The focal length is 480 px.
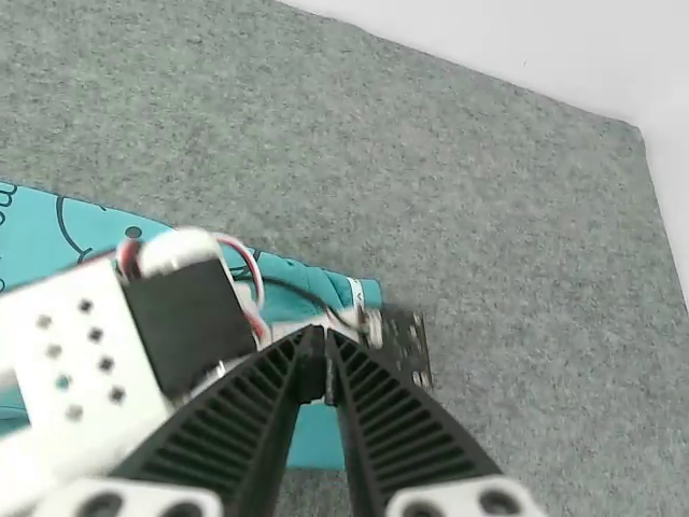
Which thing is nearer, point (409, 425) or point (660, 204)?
point (409, 425)

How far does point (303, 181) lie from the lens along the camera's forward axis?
1.336ft

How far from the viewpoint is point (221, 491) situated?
0.077 metres

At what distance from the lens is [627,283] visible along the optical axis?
1.630ft

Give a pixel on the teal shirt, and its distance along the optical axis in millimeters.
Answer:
(43,232), 307 millimeters

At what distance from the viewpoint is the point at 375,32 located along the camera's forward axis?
517 mm

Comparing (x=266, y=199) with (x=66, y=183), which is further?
(x=266, y=199)

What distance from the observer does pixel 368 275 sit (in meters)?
0.393

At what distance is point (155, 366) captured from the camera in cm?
13.5

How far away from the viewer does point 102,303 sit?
0.138 m

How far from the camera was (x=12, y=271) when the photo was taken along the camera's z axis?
0.291 metres

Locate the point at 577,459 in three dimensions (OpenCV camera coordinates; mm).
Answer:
(178, 162, 393)

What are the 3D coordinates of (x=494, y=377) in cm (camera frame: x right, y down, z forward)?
(11.3, 9.7, 39.6)

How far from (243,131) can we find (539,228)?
0.975ft

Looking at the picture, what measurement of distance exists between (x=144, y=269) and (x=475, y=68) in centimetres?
50.3

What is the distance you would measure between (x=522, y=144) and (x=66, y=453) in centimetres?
50.5

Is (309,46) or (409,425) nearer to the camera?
(409,425)

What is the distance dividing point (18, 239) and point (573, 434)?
1.407ft
